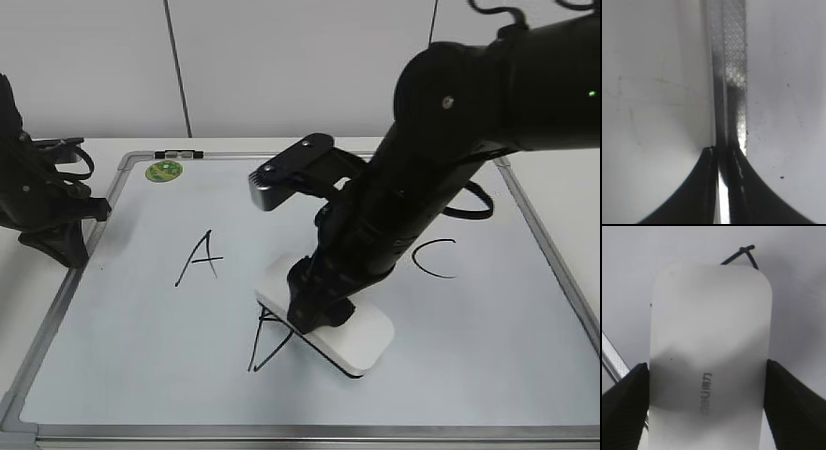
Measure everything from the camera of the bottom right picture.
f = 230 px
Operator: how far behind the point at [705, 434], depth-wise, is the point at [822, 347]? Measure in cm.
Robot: 10.8 centimeters
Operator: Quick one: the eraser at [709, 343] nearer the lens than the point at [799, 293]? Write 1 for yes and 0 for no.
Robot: 1
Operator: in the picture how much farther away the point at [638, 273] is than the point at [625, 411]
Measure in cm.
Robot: 15.0 centimeters
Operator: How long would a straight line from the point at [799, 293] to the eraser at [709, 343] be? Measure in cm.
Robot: 14.6 centimeters
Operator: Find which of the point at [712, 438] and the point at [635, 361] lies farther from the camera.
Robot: the point at [635, 361]
